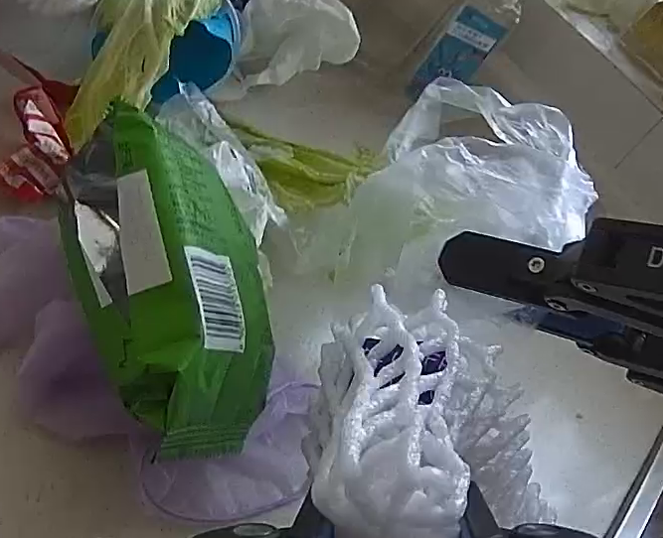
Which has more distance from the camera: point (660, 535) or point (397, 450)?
point (660, 535)
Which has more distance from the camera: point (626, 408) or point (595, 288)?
point (626, 408)
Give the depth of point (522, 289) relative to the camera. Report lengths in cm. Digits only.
20.3
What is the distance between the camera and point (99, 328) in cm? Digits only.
20.3
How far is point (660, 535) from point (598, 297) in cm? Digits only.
21.3
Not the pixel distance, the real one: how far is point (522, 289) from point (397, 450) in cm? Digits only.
10.0
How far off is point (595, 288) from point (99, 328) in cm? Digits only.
13.7
